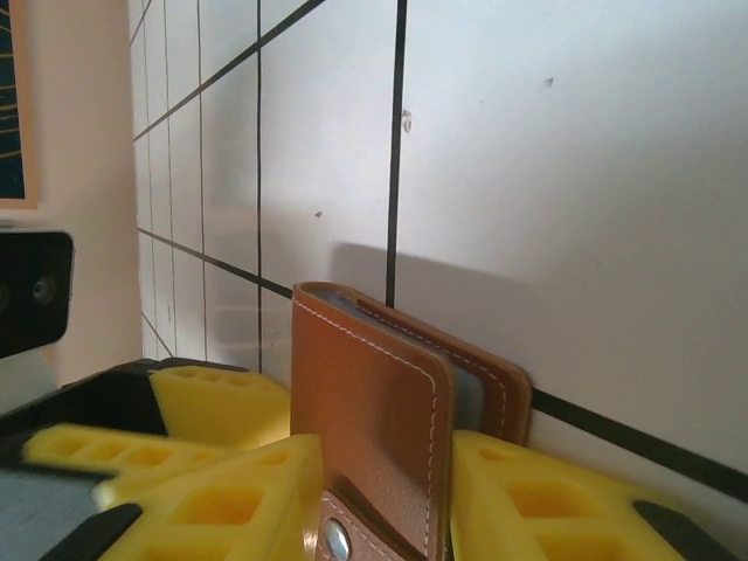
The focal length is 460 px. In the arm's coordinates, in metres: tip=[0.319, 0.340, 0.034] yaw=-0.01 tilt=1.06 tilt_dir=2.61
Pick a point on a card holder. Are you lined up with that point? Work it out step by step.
Card holder: pixel (374, 409)
Spot straight below the gripper: (391, 453)
Error right in the image ≈ -0.006 m
Error up in the image ≈ 0.008 m
Image right, in the arm's axes = (cos(yaw), sin(yaw)) = (cos(-0.01), sin(-0.01)) = (1.000, -0.010)
Image up, in the arm's axes = (-sin(yaw), cos(yaw)) = (0.010, 1.000)
Move = error right × image right + error up × image up = -0.006 × (1.000, -0.010) + 0.008 × (0.010, 1.000) = (-0.006, 0.008) m
New position = tip + move = (0.319, 0.340) + (-0.006, 0.008) = (0.313, 0.348) m
Length of the move = √((-0.006)² + 0.008²) = 0.010 m
Lined up (within 0.02 m)? 0.010 < 0.02, so yes
